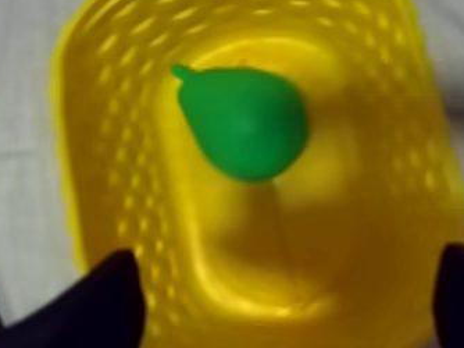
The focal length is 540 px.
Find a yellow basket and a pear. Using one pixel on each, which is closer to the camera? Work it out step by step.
Yellow basket: pixel (289, 262), depth ≈ 32.4 cm
Pear: pixel (241, 102), depth ≈ 28.2 cm
Compare the depths: 28.2 < 32.4
Answer: pear
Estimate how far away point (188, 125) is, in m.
0.307
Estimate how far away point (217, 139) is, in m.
0.289
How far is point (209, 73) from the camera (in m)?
0.301
